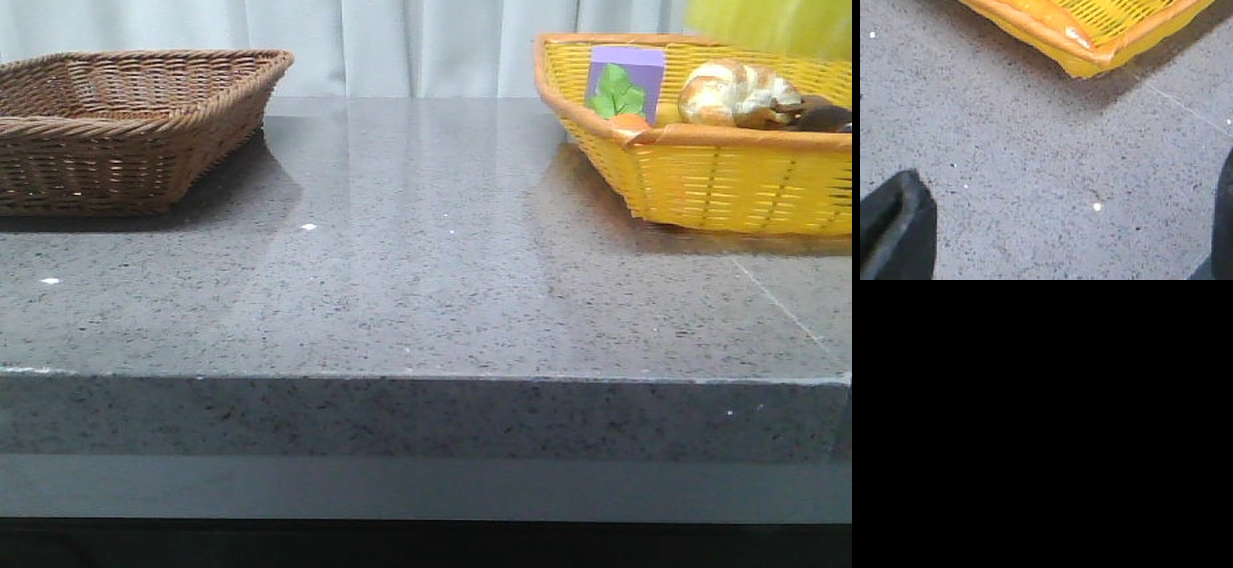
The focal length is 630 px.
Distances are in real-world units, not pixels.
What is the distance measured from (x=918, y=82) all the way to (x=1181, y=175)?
0.638 ft

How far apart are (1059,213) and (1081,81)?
117mm

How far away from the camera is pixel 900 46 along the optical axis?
1.568 ft

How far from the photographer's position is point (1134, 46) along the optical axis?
426 mm

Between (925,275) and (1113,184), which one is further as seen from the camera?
(1113,184)

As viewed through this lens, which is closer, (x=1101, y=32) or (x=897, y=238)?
(x=897, y=238)

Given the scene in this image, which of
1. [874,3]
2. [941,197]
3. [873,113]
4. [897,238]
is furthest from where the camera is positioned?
[874,3]

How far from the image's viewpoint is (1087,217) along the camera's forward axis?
1.228ft

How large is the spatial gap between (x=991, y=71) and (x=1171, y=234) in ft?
0.589

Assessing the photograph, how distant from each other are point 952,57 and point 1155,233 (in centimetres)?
20.4

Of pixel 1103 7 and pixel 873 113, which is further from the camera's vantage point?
pixel 1103 7

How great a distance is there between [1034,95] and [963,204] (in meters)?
0.101

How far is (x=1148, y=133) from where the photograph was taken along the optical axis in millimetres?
421

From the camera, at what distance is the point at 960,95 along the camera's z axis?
17.41 inches

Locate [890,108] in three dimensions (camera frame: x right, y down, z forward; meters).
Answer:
(-0.105, -0.022, 0.434)

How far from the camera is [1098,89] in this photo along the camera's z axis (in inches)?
17.67

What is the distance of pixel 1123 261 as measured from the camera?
1.164 feet

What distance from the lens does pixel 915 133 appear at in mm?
419

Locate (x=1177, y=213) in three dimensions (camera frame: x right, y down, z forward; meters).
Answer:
(0.078, 0.044, 0.376)

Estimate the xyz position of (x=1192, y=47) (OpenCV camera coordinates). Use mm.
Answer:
(114, -71, 482)

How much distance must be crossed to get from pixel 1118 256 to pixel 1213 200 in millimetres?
72

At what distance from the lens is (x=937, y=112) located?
0.431m

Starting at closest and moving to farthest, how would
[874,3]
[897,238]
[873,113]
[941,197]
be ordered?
[897,238], [941,197], [873,113], [874,3]
